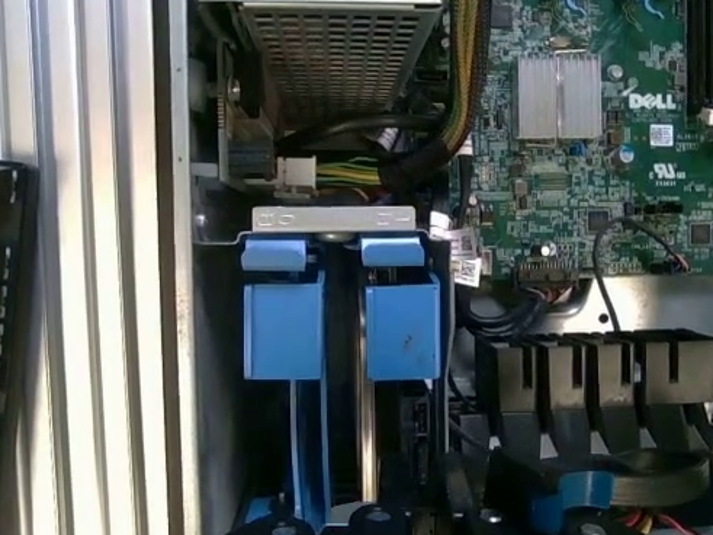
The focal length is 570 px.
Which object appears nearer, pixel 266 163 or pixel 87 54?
pixel 266 163

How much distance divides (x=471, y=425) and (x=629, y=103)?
19.0cm

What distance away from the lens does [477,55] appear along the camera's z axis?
0.209 metres

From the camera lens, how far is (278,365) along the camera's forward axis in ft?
0.509

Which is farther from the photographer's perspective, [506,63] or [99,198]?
[99,198]

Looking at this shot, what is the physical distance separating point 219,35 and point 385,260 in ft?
0.265

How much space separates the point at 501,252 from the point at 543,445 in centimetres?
10.5

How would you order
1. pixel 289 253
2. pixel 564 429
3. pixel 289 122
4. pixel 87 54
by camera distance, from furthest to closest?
pixel 87 54 > pixel 289 122 > pixel 564 429 > pixel 289 253

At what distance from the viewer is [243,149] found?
167mm

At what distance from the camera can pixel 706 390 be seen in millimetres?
225

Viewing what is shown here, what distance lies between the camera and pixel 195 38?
0.473 ft

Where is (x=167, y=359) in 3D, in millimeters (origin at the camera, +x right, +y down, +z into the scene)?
(-102, 50, 315)

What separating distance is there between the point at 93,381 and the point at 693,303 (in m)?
0.334

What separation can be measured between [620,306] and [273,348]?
0.229 meters

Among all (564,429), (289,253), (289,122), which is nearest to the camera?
(289,253)

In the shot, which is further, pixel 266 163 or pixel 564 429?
pixel 564 429

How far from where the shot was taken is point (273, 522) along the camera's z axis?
103mm

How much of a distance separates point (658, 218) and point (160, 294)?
0.883 feet

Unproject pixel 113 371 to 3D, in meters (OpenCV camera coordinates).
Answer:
(-0.131, 0.056, 0.314)

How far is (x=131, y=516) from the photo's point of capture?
1.048 feet

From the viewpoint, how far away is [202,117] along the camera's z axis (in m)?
0.155

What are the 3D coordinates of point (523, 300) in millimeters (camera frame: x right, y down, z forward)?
(86, 17, 291)

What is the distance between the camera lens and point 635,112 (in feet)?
0.954
